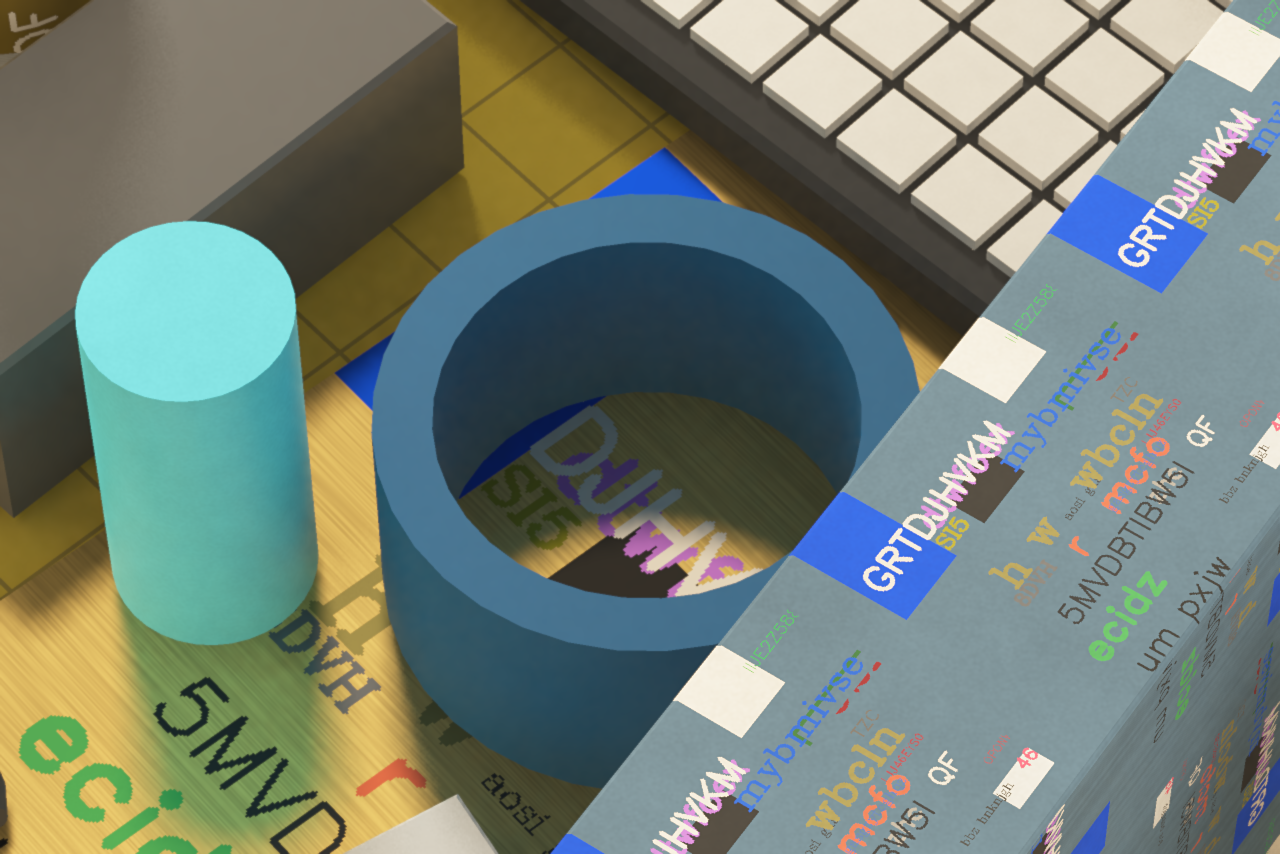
> how far away is the cylinder at x=199, y=430 from the camera in this shot
Answer in cm. Return JSON.
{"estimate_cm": 101.6}
> What's the distance between the spot at pixel x=491, y=727 and the cylinder at x=199, y=430? Answer in cm. Return JSON.
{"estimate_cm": 8.2}
> How far does the spot at pixel x=534, y=595 lie from the point of view of this shot? Answer in cm. Return JSON.
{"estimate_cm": 102.2}
> distance camera the spot at pixel x=1038, y=233
Answer in cm. Return JSON.
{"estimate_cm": 110.3}
> Now find how far the spot at pixel x=231, y=345 is from the spot at pixel x=534, y=595. Answer in cm. Return JSON.
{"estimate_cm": 6.8}
> How far off is the spot at pixel x=1141, y=47 from whoever took this picture? Answer in cm. Return JSON.
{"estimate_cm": 113.0}
